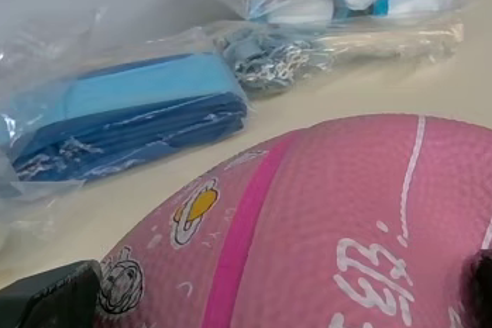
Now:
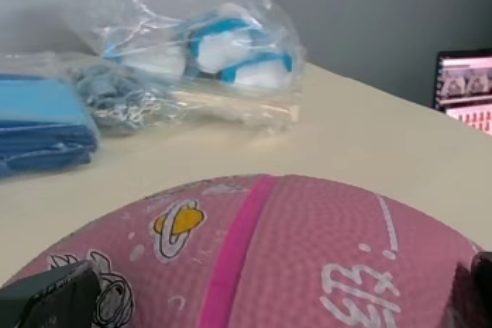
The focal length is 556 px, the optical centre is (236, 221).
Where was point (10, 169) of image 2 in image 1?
[172, 147]
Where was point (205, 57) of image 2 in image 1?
out of view
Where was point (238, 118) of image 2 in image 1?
[393, 52]
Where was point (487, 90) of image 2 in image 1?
out of view
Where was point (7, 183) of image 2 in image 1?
[170, 161]
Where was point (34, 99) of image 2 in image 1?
[183, 76]
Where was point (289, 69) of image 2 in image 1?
out of view
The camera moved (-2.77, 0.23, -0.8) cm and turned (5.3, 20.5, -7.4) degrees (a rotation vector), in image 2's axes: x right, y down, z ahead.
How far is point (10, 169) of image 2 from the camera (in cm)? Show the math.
In image 1: (172, 147)
Lens distortion: small
Without the rotation = (172, 147) rotated by (-5.3, -20.5, 7.4) degrees = (-38, 172)
Disparity in x = -38 - 10 = -48 px
Pixels from centre = -38 - 236 = -274 px
Depth = (focal length * move right - pixels from centre * move ahead) / disparity = (556 * (-2.77) - (-274) * (-0.8)) / (-48) = (-1540.12 - 219.2) / (-48) = -1759.32 / (-48) = 36.7 cm
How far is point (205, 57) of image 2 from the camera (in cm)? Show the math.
In image 1: out of view, so can't triangulate
Depth by eye: about 53.4 cm
